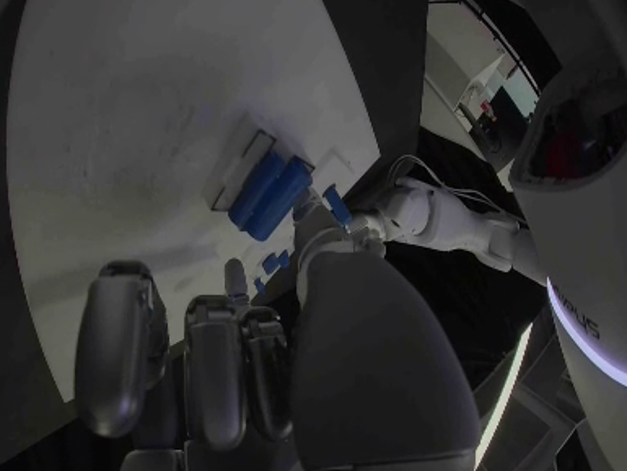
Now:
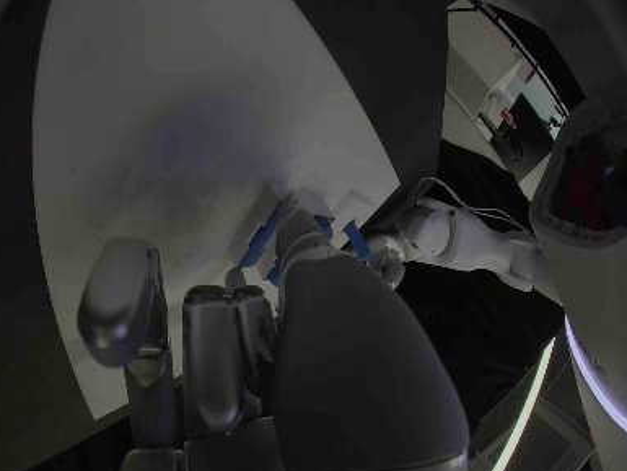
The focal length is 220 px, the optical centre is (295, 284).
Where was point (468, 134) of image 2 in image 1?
[447, 123]
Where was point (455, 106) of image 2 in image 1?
[434, 96]
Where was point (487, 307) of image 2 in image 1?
[466, 291]
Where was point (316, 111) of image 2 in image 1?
[299, 44]
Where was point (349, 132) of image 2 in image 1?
[330, 77]
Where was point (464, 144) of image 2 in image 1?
[443, 133]
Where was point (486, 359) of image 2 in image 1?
[465, 342]
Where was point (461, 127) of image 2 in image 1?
[440, 116]
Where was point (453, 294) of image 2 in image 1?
[432, 278]
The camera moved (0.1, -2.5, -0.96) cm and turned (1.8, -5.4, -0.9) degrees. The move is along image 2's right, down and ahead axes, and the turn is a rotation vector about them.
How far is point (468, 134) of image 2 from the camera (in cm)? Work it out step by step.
In image 1: (447, 123)
Lens distortion: too large to triangulate
Depth by eye ≈ 102.5 cm
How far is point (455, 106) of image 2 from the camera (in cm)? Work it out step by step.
In image 1: (434, 96)
Lens distortion: too large to triangulate
Depth by eye ≈ 102.5 cm
